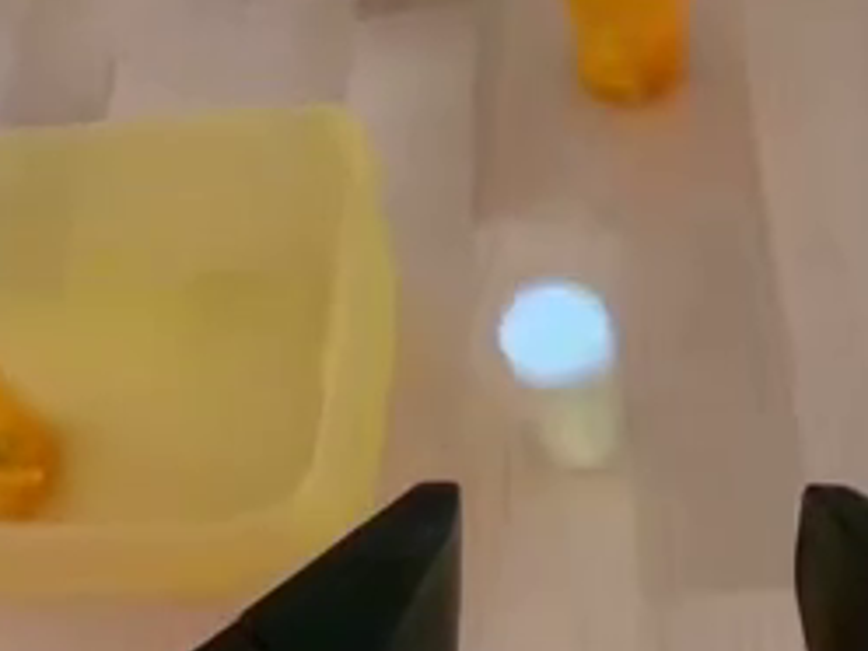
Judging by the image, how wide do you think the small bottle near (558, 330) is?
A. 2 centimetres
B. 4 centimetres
A
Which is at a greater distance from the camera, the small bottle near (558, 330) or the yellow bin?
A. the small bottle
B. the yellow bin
B
